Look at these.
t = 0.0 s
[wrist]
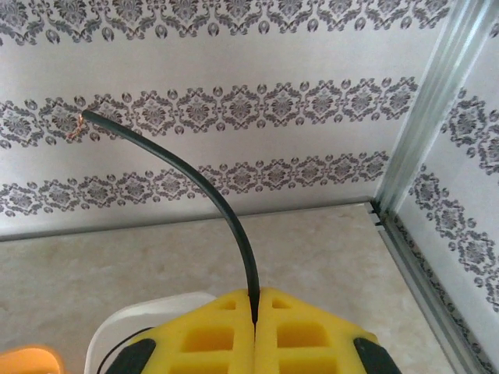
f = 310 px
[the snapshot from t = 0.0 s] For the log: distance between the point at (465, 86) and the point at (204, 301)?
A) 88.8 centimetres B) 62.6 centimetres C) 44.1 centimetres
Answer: C
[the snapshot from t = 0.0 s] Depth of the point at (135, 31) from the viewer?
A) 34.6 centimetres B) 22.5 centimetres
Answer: A
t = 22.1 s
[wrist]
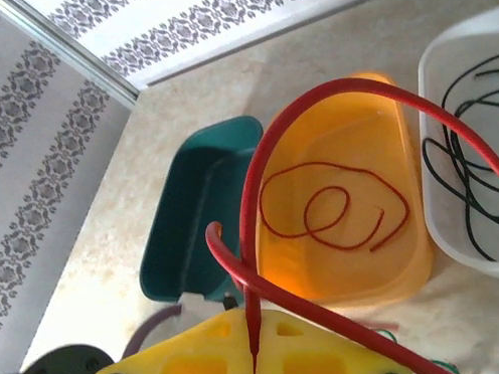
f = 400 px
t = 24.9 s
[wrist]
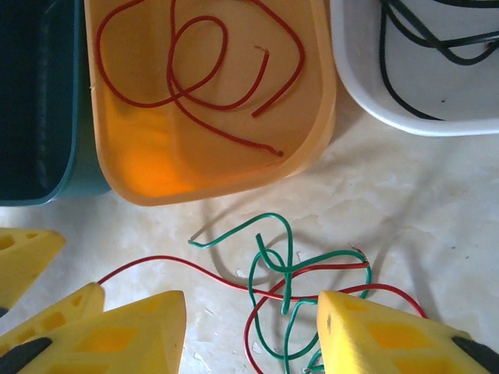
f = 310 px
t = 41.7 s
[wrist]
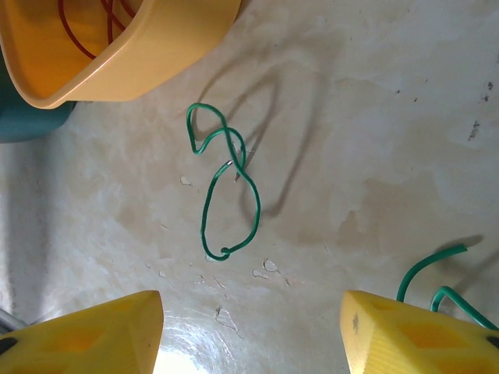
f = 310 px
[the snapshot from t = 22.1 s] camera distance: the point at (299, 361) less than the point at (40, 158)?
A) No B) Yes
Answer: B
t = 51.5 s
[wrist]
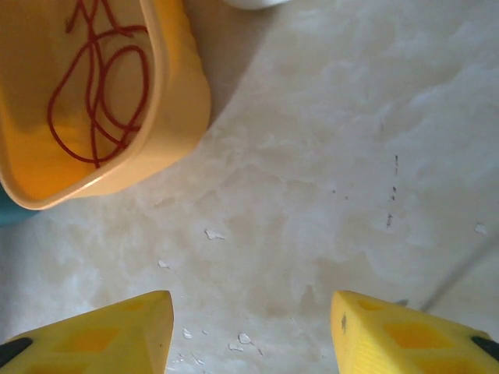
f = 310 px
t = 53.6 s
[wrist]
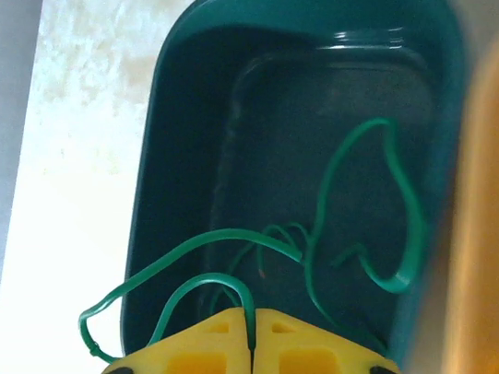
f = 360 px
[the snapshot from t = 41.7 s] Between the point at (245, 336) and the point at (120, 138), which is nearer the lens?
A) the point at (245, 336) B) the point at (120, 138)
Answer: A
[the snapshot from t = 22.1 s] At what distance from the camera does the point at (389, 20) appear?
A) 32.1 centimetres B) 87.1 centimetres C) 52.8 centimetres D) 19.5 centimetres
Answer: C
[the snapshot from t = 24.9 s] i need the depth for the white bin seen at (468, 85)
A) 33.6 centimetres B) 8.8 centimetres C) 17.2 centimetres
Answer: C
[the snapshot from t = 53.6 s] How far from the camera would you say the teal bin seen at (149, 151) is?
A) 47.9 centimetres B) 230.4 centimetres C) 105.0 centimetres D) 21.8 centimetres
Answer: D
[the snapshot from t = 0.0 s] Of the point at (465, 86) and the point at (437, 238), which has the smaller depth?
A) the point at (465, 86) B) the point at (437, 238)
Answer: A
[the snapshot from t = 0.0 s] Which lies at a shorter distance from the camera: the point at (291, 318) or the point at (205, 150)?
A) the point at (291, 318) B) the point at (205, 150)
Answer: A
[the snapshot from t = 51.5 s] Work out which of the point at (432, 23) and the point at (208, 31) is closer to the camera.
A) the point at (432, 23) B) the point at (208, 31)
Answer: A
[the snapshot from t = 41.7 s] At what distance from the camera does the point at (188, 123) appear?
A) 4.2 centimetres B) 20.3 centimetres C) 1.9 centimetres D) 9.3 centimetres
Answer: B
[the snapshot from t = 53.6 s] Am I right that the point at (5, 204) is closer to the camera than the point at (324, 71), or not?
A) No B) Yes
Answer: A
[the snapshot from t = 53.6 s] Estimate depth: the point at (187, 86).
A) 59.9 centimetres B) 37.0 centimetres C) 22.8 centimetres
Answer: C
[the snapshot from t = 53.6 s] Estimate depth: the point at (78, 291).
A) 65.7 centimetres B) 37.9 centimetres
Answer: B
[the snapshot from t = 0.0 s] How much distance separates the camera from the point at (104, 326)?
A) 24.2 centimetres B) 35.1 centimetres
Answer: B
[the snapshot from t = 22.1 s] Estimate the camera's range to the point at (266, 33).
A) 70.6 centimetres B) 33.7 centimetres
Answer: A
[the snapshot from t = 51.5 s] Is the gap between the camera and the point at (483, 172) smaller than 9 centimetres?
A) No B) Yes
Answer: A
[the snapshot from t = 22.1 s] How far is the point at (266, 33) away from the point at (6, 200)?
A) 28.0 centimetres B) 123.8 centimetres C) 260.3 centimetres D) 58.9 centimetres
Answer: D
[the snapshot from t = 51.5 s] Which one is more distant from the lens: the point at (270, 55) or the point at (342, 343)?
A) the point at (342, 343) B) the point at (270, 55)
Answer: B
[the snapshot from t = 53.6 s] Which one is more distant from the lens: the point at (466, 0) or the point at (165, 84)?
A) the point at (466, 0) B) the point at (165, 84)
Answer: B
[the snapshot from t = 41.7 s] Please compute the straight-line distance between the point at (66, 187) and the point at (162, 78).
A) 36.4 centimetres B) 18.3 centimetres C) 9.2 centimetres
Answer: B
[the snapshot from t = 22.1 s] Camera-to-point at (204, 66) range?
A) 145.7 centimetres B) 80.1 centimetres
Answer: B
